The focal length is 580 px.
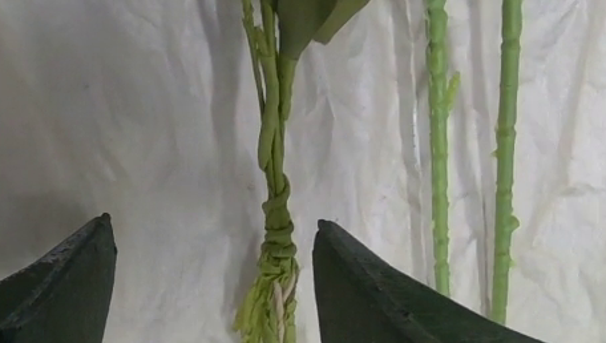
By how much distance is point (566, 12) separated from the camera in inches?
7.64

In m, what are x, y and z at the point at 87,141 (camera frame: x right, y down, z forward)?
(-0.056, -0.008, 0.144)

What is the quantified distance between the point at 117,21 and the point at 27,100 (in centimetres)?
2.9

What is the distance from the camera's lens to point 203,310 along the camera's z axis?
0.179m

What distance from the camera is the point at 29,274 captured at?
9.8 cm

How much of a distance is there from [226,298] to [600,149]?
0.143 metres

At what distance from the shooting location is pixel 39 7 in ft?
0.413

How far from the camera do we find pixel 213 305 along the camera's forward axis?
18.0 centimetres

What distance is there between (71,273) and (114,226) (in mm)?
59

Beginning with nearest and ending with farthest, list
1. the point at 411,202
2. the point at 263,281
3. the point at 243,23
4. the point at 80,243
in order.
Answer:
the point at 80,243
the point at 243,23
the point at 263,281
the point at 411,202

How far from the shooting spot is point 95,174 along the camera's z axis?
0.147 metres

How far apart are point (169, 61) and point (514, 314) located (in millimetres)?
167

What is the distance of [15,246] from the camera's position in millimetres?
142

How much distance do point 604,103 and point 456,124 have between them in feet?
0.194

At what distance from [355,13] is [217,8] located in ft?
0.130

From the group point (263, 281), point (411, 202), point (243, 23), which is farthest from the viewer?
point (411, 202)

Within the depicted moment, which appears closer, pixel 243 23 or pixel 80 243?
pixel 80 243

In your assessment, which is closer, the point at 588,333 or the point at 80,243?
the point at 80,243

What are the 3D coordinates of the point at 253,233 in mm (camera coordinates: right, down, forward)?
(-16, 19, 177)

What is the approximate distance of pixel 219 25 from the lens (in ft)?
0.489

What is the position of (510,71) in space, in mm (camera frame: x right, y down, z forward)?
(64, -32, 191)

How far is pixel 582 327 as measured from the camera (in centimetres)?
25.2

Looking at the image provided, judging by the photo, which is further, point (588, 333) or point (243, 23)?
point (588, 333)
